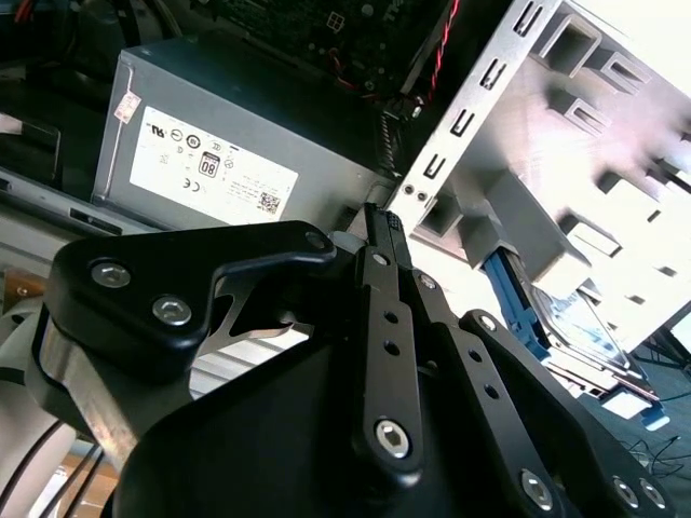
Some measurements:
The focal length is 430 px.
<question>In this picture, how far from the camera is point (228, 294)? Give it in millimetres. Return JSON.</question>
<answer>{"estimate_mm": 94}</answer>
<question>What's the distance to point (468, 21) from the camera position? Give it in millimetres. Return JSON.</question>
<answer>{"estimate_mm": 172}</answer>
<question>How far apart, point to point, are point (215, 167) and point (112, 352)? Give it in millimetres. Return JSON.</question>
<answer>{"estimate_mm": 155}</answer>
